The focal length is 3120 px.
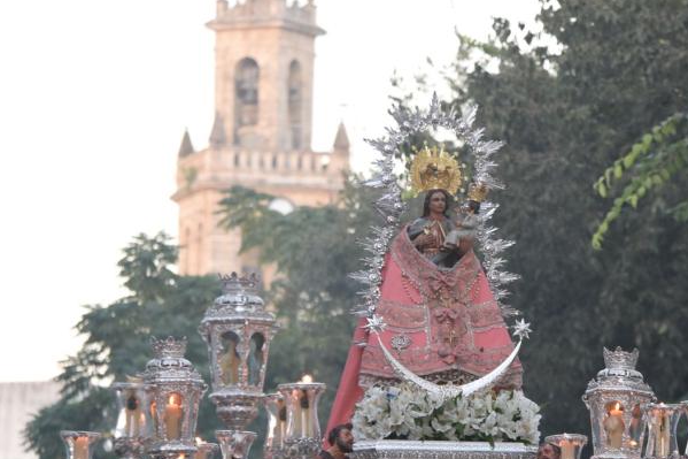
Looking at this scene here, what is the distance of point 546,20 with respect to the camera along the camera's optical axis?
4448cm

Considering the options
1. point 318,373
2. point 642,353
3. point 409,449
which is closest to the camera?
point 409,449

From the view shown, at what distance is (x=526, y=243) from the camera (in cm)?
4237

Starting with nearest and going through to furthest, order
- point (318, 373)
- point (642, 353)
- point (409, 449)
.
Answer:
1. point (409, 449)
2. point (642, 353)
3. point (318, 373)

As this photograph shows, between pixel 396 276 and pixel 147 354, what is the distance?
30.5 meters

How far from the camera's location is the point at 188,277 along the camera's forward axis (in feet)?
205

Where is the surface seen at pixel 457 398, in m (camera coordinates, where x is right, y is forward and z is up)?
(0.88, 24.24, -1.31)

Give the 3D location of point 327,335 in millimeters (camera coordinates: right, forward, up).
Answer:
(-303, 58851, -1990)

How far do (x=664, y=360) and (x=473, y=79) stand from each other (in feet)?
21.6

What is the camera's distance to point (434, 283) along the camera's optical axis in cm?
2572

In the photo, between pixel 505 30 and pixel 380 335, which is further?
pixel 505 30

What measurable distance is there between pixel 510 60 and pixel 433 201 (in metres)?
19.5

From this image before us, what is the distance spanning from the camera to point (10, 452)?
239 ft

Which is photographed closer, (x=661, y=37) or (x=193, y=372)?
(x=193, y=372)

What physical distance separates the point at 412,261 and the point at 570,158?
1713 cm

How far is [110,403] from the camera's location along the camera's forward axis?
5555 cm

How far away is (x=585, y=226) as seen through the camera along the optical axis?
42366 millimetres

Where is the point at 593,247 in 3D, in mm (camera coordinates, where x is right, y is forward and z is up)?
(3263, 40898, -241)

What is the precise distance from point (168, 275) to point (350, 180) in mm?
8368

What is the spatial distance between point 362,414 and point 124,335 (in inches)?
1329

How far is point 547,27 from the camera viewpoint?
146ft

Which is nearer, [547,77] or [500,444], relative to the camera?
[500,444]

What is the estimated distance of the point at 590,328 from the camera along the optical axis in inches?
1641
